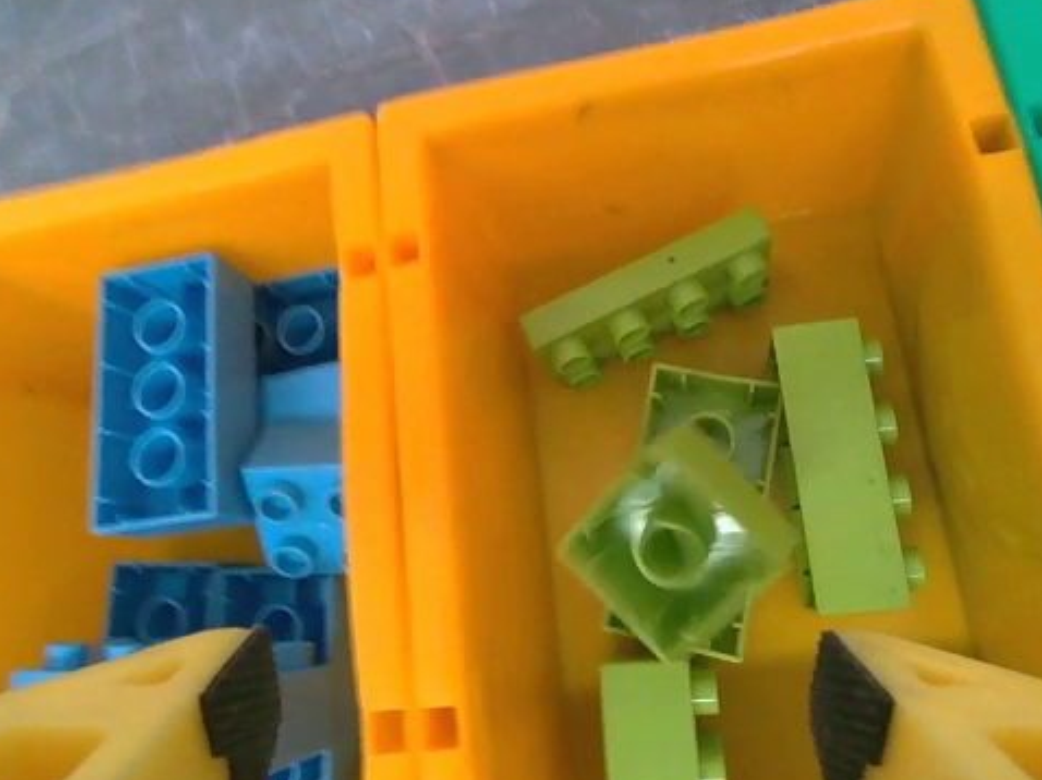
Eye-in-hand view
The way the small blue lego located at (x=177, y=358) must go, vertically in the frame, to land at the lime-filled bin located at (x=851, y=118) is up.
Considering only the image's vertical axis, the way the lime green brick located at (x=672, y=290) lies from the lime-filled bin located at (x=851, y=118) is down.
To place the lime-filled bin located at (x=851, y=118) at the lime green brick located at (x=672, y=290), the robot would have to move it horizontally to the left in the image.
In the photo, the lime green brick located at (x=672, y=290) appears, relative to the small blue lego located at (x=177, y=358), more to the right.
